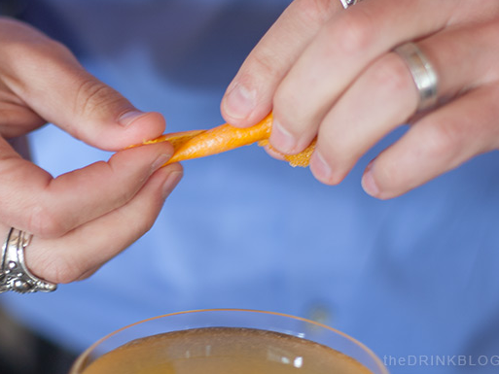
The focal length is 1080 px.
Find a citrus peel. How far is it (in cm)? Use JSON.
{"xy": [226, 141], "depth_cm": 31.8}
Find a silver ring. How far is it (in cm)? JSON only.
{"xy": [16, 269], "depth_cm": 32.0}
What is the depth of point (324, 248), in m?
0.419
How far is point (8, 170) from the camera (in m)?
0.304
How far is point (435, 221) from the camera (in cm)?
41.5
